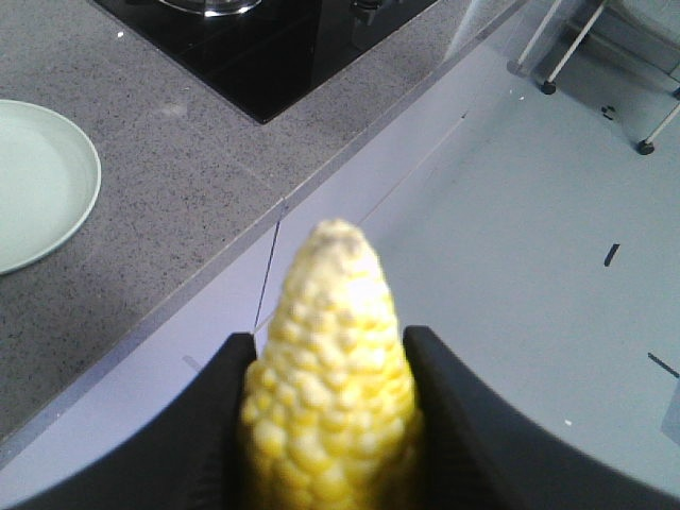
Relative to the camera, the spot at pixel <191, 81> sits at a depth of 0.607 metres.
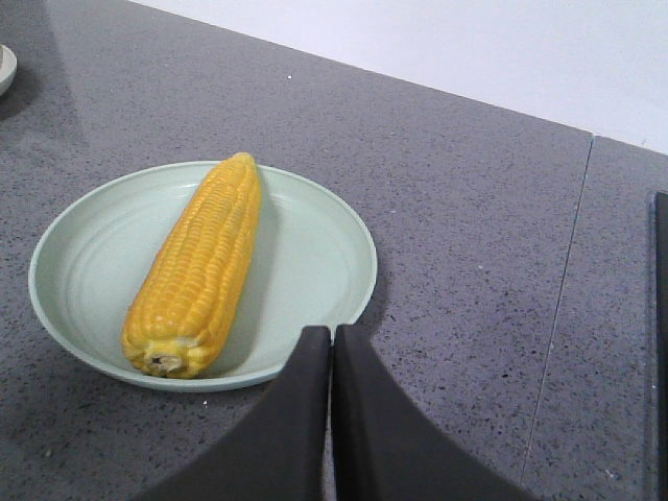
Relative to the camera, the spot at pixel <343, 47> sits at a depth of 0.635 metres.
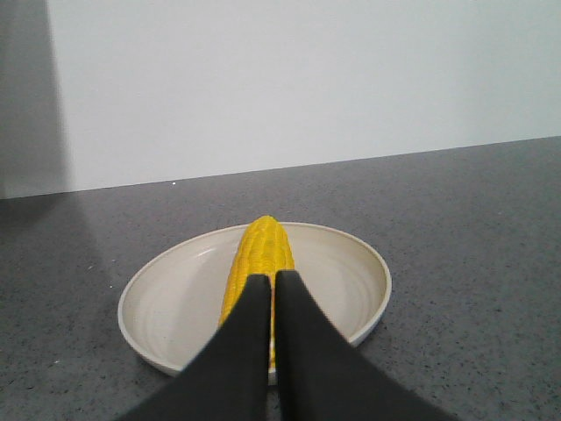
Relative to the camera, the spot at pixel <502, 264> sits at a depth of 0.339 metres.
